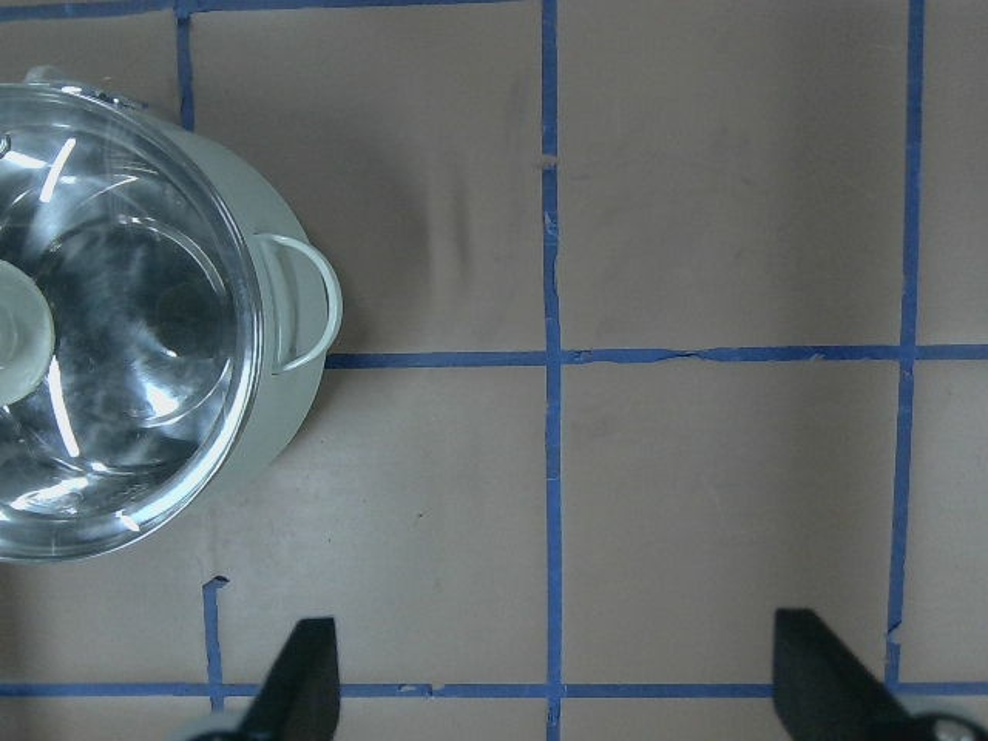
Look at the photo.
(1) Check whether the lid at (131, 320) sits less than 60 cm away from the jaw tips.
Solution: yes
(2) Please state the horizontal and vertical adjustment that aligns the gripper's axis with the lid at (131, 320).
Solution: left 24.2 cm, up 5.7 cm
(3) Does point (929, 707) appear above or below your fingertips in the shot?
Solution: below
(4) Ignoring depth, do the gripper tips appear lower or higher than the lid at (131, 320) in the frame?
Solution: lower
